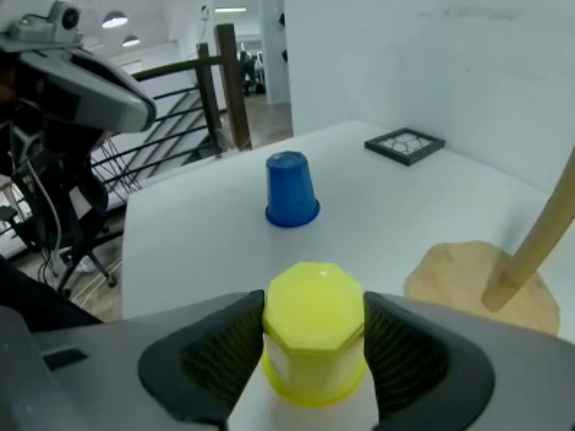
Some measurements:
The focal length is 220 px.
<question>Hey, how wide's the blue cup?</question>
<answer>5.4 centimetres</answer>
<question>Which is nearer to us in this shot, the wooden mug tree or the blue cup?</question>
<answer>the wooden mug tree</answer>
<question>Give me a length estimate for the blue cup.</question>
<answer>9.1 centimetres</answer>
